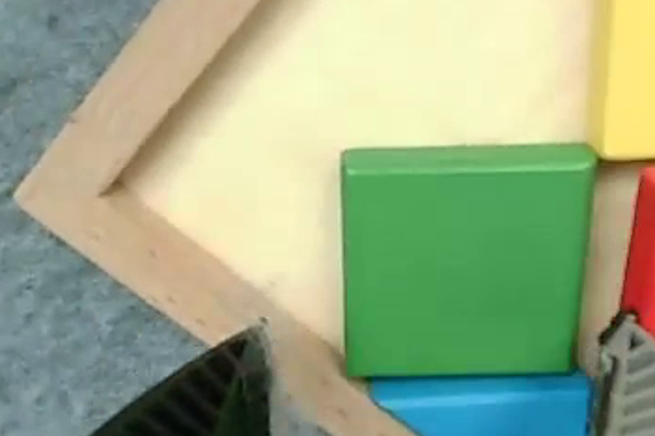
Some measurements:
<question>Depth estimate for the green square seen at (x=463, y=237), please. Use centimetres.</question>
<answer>12.2 cm</answer>
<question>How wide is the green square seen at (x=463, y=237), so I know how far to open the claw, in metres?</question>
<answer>0.035 m</answer>
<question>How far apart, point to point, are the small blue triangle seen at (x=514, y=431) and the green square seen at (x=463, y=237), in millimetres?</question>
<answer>36 mm</answer>
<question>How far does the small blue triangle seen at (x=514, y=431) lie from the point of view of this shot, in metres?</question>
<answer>0.136 m</answer>
